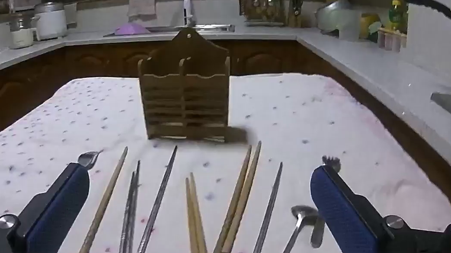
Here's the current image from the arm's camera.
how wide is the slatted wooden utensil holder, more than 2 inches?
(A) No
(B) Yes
(B) Yes
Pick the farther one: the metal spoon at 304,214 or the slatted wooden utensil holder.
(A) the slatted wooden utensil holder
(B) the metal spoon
(A) the slatted wooden utensil holder
